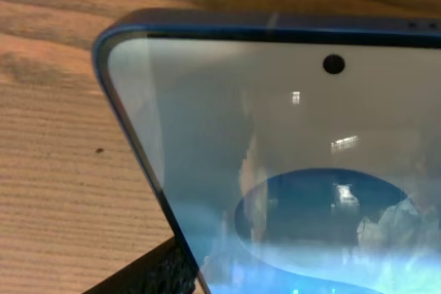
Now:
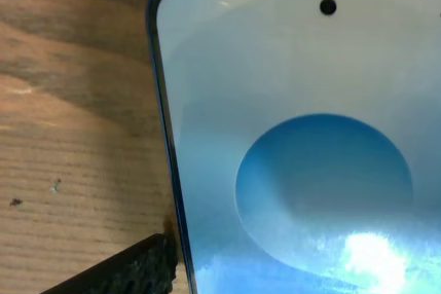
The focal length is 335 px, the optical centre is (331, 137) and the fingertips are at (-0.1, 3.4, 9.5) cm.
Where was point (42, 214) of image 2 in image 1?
[117, 160]
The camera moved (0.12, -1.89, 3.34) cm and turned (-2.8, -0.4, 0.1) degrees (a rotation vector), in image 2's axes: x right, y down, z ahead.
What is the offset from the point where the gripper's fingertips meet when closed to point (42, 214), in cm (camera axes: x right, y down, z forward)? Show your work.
Match in image 1: (117, 160)
Lens distortion: small
Without the rotation = (117, 160) rotated by (2.8, 0.4, -0.1) degrees = (121, 144)
Parallax in x = 121 - 42 = 79 px
Pixels from centre = 121 - 331 = -210 px
Depth = (focal length · move right - pixels from centre · move ahead) / parallax = (335 · 0.12 - (-210) · 3.34) / 79 = (40.2 - (-701.4)) / 79 = 741.6 / 79 = 9.4 cm
Right of the camera = (x - centre x) · depth / focal length = (42 - 331) · 9.4 / 335 = -8.1 cm
Down from the camera = (y - centre y) · depth / focal length = (214 - 137) · 9.4 / 335 = 2.2 cm
Offset = (right, down, depth) - fingertips = (-8.1, 2.2, 9.4) - (-0.1, 3.4, 9.5) = (-8.0, -1.2, -0.1) cm
Between the fingers? no
